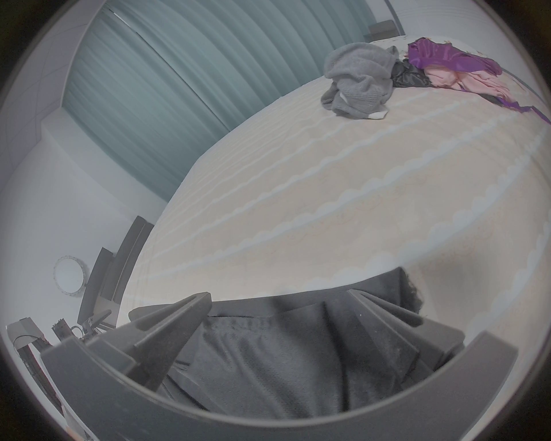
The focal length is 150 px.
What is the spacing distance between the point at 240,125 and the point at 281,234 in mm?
1057

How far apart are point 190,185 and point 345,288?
0.799 metres

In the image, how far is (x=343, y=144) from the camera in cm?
19.6

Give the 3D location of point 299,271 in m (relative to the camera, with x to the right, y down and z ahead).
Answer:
(0.023, 0.047, 0.134)

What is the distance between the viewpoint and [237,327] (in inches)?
4.75

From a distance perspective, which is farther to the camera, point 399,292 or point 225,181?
point 225,181

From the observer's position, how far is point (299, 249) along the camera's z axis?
0.146 metres

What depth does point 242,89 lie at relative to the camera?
101.6 centimetres

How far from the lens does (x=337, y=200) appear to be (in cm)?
15.2

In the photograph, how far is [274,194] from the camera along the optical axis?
221 millimetres

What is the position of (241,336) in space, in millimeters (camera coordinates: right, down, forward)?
(-31, 106, 113)

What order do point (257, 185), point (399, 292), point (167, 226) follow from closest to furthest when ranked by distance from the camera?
point (399, 292) → point (257, 185) → point (167, 226)

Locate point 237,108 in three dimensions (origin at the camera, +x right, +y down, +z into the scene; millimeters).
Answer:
(-345, -1039, 1152)

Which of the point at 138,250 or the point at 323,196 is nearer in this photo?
the point at 323,196

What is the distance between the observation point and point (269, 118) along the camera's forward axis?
0.573 metres

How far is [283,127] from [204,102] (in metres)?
1.282

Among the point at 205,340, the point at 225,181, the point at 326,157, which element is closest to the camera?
the point at 205,340

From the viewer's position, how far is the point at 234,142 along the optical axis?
2.117ft

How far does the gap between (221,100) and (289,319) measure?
1605mm

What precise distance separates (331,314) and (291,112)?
564 millimetres

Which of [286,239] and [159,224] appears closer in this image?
[286,239]

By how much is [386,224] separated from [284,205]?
122 mm

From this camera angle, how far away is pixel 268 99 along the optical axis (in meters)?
1.100
